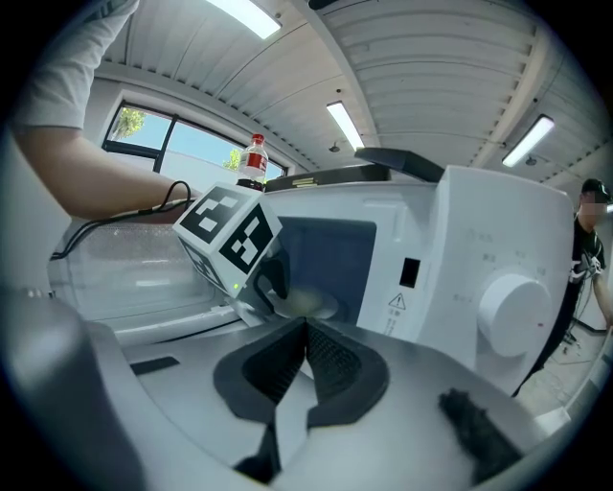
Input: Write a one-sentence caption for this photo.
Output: A gripper faces an open white microwave while a second device with a marker-covered cube reaches inside.
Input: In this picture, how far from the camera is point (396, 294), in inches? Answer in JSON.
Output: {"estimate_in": 4.0}
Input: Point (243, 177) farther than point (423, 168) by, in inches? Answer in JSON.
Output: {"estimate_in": 7.3}
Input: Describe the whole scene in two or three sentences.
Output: A fisheye view looks past a pair of dark gripper jaws towards a white microwave with its door open, and a cube with black-and-white markers is held at the opening near someone's arm. A bottle with a red cap and some dark items sit on top of the microwave. Behind it are a window, a white ceiling with bright strip lights, and a person in dark clothes and a cap at the right.
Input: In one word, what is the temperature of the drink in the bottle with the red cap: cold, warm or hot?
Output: Can't tell; a photo doesn't show how warm or cold the drink is.
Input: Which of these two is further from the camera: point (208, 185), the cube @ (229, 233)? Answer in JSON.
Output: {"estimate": "point (208, 185)"}
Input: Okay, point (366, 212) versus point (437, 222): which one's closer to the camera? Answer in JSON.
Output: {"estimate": "point (437, 222)"}
